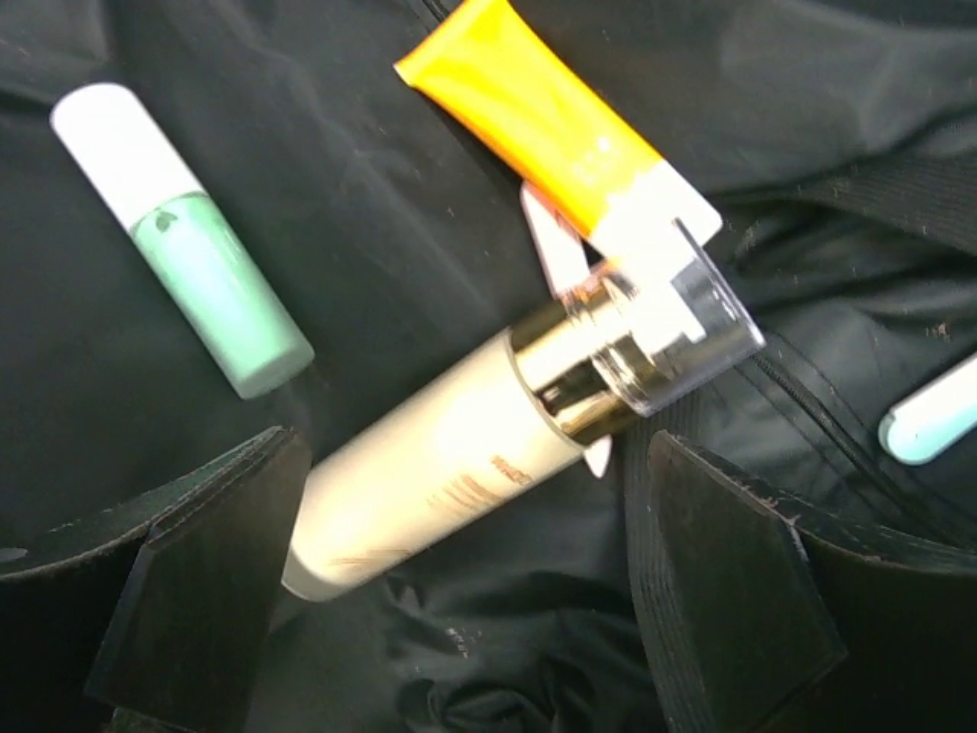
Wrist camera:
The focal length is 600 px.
### If this shot were displayed unmirrored, unlike a selfie preview, is the orange tube seen at column 535, row 115 on the left or right of the green-and-white tube seen at column 200, row 260?
right

### Pick the item nearer the photo's left edge: the green-and-white tube seen at column 200, row 260 or the orange tube seen at column 535, row 115?
the green-and-white tube

